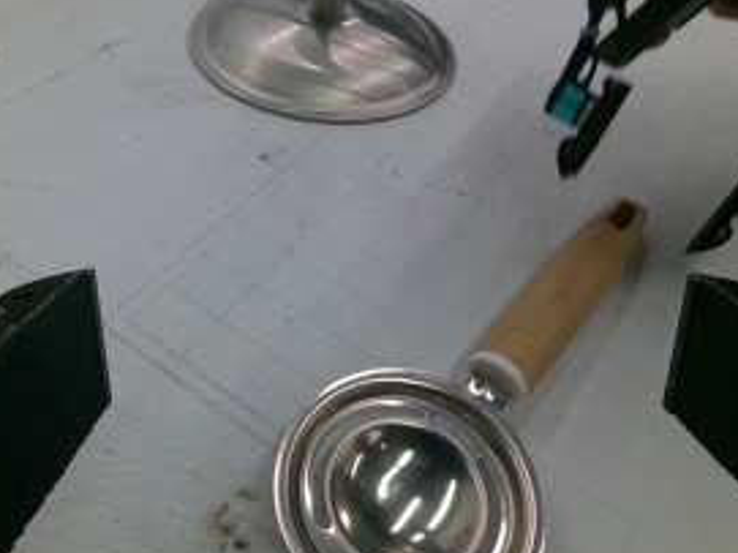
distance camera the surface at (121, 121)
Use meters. Around 0.26 meters.
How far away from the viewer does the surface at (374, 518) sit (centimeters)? Around 17 centimeters.
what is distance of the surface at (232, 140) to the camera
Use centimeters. Around 26 centimeters.
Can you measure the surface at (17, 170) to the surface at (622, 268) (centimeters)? Around 24 centimeters.
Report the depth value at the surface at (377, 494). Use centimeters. Around 17 centimeters.
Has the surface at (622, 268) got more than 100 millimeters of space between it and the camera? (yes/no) Yes.
